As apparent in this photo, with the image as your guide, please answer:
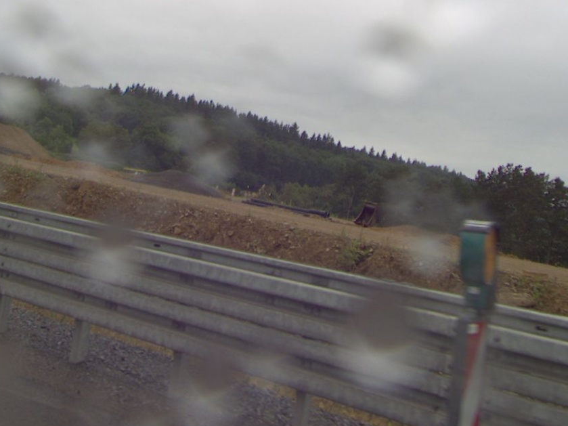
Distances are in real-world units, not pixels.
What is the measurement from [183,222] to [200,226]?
46 centimetres

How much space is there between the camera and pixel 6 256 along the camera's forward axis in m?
5.60

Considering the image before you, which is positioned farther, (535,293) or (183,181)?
(183,181)

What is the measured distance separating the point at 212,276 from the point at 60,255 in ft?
4.95

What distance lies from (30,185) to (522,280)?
39.6 ft

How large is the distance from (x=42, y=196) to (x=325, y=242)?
7734 mm

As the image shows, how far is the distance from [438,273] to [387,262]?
0.99 m

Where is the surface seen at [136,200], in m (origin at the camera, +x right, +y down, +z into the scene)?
(-3.53, -0.30, 15.72)

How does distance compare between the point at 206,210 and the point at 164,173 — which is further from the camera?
the point at 164,173

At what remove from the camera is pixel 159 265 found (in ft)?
15.6

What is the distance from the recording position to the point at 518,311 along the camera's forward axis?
11.9ft

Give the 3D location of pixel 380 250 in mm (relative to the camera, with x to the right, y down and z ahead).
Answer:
(1797, 675, 12776)

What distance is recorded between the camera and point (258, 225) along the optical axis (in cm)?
1402

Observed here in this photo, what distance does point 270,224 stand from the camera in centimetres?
1412

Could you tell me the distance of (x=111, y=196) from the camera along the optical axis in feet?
52.8

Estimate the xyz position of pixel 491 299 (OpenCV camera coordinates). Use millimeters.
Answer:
(3384, 1356, 11267)

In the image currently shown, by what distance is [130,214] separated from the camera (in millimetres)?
15428

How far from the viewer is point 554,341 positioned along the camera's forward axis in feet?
33.7

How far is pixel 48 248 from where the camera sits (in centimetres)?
540

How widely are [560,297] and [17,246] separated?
857 cm

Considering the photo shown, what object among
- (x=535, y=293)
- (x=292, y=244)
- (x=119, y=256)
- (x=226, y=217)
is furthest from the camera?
(x=226, y=217)

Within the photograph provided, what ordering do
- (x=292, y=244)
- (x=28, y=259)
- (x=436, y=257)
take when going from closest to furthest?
(x=28, y=259)
(x=436, y=257)
(x=292, y=244)

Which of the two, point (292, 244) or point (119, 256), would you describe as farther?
point (292, 244)
